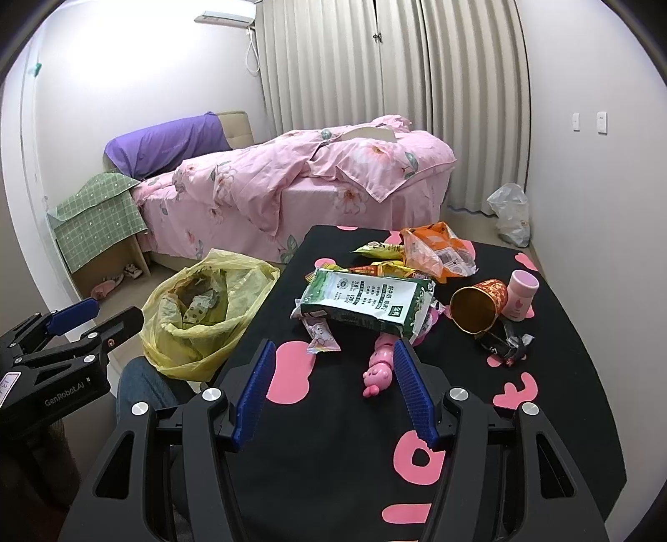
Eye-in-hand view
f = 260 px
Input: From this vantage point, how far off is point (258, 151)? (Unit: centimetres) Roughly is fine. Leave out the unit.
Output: 78
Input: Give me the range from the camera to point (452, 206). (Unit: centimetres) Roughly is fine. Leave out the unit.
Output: 216
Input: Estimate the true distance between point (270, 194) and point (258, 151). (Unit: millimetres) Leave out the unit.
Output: 196
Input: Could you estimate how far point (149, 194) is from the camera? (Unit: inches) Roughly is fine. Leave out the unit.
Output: 50
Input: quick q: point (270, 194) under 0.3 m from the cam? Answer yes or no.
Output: no
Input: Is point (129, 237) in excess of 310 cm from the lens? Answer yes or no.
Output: no
